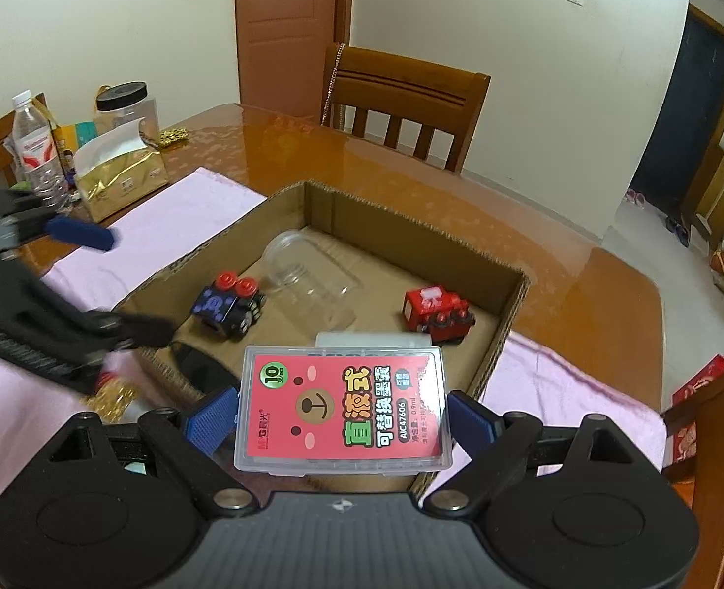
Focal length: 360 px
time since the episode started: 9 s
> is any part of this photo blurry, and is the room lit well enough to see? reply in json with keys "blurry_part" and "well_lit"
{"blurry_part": "the black and blue object at the left edge", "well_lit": true}
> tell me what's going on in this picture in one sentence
a gripper holds a flat clear case with a red front and chinese writing over an open cardboard box with a couple of small toy vehicles in it, on a wooden dining table.
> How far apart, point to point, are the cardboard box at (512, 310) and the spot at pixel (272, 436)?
About 8.7 in
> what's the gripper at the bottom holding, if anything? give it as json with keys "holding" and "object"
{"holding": true, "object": "flat clear plastic case with a red front and chinese writing"}
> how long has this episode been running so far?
it's been running for 9 seconds.
